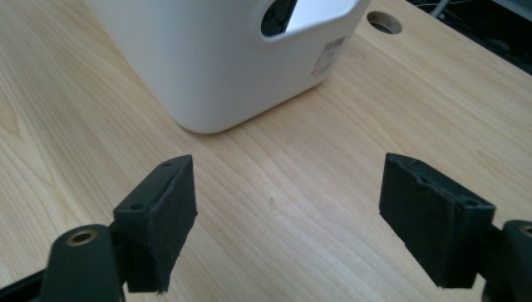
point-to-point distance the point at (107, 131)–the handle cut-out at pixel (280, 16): 5.9 inches.
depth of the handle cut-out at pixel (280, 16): 6.7 inches.
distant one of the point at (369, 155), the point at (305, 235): The point at (369, 155).
